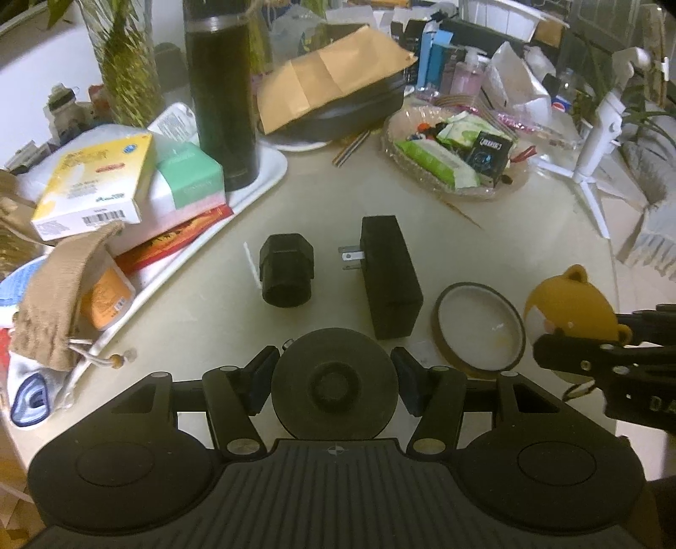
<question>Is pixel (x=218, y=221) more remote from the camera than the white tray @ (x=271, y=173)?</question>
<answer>No.</answer>
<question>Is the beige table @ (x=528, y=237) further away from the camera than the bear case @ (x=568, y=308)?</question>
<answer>Yes.</answer>
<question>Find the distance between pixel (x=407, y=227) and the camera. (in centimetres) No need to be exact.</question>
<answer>32</answer>
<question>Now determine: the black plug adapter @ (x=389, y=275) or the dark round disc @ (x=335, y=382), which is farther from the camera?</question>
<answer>black plug adapter</answer>
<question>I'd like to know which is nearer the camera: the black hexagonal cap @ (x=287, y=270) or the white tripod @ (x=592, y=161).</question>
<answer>black hexagonal cap</answer>
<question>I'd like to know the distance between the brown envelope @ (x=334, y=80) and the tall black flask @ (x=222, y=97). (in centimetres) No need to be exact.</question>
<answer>14</answer>
